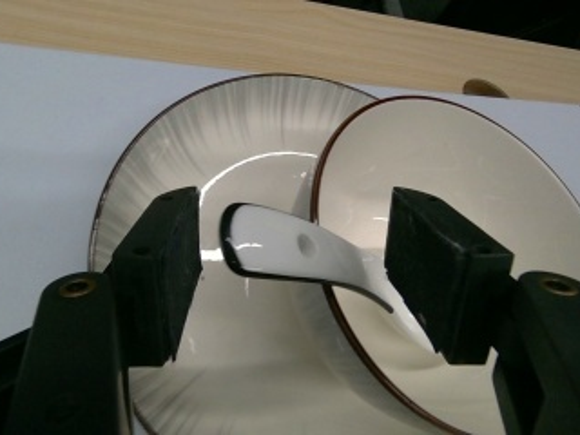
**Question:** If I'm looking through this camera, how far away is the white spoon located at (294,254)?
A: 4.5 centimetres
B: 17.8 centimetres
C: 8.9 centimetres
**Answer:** C

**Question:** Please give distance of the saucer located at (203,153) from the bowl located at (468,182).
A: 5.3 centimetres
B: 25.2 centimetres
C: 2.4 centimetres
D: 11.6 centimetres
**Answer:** D

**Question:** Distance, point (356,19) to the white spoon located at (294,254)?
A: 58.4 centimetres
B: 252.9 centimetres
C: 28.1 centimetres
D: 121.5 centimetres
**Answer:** C

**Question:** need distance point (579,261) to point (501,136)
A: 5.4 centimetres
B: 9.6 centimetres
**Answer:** A

